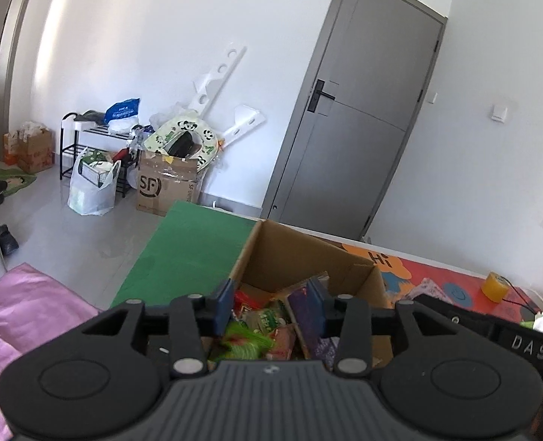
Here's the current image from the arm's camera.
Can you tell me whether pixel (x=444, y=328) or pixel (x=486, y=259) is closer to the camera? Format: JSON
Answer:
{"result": "pixel (x=444, y=328)"}
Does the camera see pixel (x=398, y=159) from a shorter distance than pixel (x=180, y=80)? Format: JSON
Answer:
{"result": false}
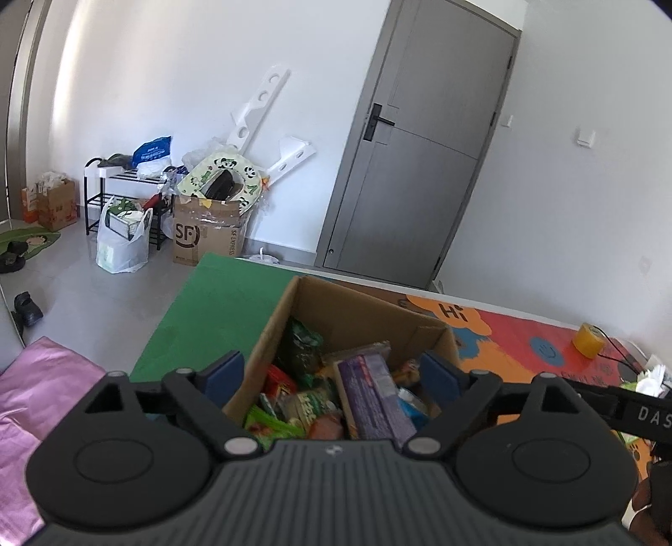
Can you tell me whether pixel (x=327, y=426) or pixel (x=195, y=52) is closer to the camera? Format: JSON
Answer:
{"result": "pixel (x=327, y=426)"}
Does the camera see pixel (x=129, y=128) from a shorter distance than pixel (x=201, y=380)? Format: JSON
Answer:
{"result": false}
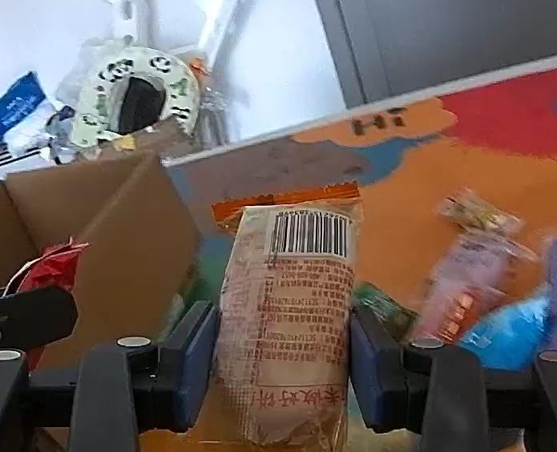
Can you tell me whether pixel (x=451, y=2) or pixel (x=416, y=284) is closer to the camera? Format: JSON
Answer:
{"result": "pixel (x=416, y=284)"}
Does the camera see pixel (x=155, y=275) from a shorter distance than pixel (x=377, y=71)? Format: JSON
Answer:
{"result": true}
